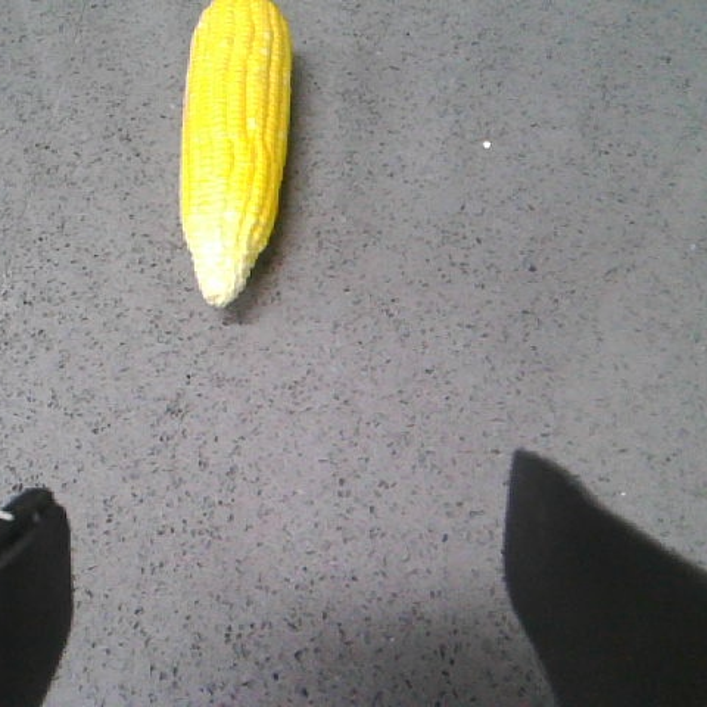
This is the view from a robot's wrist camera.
How far must I translate sideways so my jaws align with the corn, in centimetres? Format: JSON Count right as positive. Answer: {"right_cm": -2.4}
how far in front of the tool tip is the corn, along the approach
I need it in centimetres. Format: JSON Answer: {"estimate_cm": 23.0}
